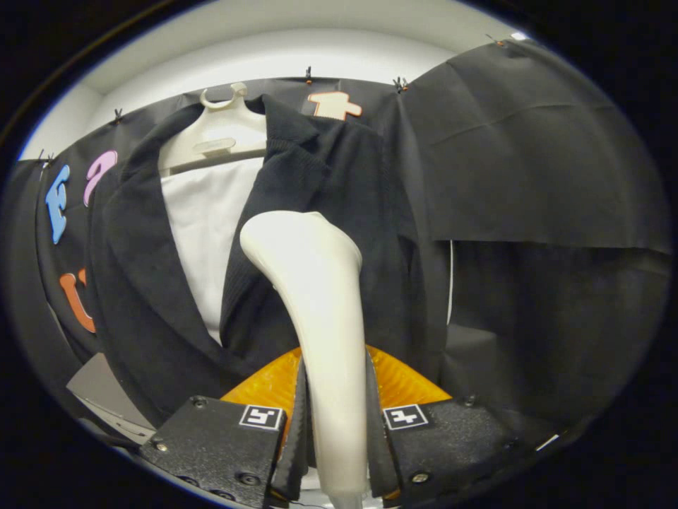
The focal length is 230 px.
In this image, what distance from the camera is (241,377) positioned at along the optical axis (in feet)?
0.521

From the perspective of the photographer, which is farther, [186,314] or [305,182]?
[305,182]

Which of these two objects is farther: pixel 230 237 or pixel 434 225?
pixel 434 225

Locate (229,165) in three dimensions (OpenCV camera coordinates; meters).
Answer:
(-0.100, -0.095, 0.177)

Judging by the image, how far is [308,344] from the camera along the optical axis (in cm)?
11.2

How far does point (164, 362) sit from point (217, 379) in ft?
0.174

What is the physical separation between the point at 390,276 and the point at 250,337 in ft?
0.457

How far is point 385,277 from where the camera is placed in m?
0.205

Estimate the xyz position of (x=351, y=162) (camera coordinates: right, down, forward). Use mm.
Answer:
(12, -104, 206)

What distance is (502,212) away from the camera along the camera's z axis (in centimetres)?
43.8

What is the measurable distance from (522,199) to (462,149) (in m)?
0.241

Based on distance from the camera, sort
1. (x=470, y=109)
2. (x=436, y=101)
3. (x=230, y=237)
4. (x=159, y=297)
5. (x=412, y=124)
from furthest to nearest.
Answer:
(x=412, y=124)
(x=436, y=101)
(x=470, y=109)
(x=230, y=237)
(x=159, y=297)

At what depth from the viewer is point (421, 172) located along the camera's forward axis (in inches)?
27.61

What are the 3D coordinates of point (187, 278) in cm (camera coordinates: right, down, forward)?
(-12.8, 2.2, 16.0)

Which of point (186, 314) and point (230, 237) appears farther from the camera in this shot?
point (230, 237)

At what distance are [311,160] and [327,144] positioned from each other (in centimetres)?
3.3

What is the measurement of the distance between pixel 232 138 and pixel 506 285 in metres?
0.732

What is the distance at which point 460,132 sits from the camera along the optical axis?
484 millimetres

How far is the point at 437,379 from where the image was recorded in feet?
2.539

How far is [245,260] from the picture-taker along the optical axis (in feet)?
0.548

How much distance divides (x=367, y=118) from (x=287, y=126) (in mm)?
659

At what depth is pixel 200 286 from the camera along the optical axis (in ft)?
0.535

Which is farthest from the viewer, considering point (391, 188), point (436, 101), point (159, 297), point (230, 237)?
point (436, 101)
